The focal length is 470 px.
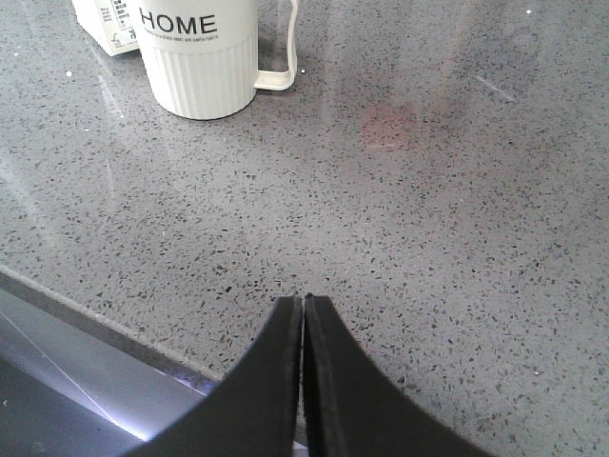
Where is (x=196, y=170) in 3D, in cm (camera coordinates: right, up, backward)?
(-6.5, 2.9, -29.1)

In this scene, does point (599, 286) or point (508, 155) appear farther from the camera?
point (508, 155)

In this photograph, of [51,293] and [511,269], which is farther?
[511,269]

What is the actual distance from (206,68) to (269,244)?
0.384 ft

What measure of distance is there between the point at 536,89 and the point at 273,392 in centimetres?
36.7

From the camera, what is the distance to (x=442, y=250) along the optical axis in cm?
26.1

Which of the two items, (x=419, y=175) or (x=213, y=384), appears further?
(x=419, y=175)

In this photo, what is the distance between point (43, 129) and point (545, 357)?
0.319 metres

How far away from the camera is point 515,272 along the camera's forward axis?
0.254 m

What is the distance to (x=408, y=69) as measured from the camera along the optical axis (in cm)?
37.0

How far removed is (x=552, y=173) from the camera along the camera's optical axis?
306 mm

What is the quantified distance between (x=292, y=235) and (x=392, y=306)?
0.067 meters

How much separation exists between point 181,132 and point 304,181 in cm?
9.0

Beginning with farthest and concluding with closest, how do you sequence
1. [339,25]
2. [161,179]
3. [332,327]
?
[339,25] > [161,179] > [332,327]

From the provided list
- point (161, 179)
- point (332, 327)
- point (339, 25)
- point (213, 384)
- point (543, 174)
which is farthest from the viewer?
point (339, 25)

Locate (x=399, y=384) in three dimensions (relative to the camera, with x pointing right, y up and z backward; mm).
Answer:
(44, -75, -212)

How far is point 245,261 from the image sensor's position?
25.0 cm

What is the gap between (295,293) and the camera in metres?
0.237

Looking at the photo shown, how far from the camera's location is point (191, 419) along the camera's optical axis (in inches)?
2.53

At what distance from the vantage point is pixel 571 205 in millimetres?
290

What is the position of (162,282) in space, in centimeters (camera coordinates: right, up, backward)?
(-7.1, -3.3, -24.0)

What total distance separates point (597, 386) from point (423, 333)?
8.0cm

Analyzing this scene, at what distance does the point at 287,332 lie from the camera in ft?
0.305
